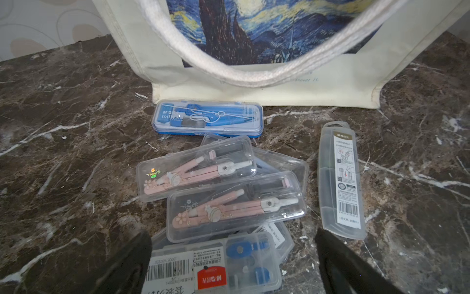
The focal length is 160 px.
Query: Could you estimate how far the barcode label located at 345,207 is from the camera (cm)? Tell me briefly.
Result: 18 cm, roughly.
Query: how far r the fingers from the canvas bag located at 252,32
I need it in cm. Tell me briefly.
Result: Roughly 19 cm.
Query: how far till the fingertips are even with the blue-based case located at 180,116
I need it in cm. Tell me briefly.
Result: Estimated 16 cm.
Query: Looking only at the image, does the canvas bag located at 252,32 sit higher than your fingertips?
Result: Yes.
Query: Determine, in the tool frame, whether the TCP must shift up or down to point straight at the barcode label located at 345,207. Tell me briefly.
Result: You'd move down.
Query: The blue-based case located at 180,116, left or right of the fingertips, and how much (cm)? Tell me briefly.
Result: About 8 cm to the left.
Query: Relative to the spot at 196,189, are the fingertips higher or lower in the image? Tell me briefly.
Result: In the image, the fingertips appear lower than the spot at 196,189.
